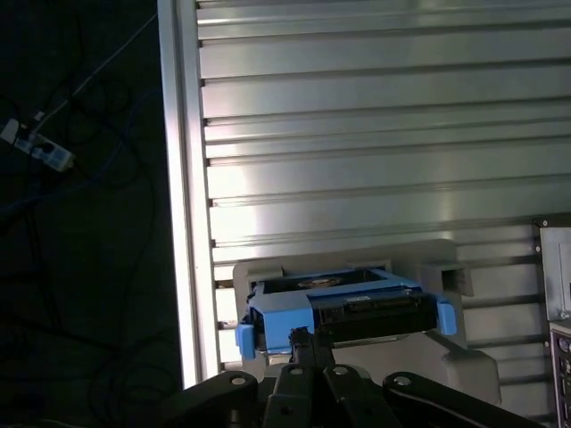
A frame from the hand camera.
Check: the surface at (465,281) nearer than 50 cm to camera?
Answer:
yep
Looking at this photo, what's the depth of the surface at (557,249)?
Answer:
I'd estimate 33.8 cm.
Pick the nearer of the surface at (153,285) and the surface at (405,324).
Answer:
It looks like the surface at (405,324) is nearer.
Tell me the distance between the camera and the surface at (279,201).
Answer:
Roughly 34.5 cm from the viewpoint.
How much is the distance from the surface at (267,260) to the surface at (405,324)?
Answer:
About 17.1 cm.
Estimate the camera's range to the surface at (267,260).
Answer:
About 33.9 cm from the camera.
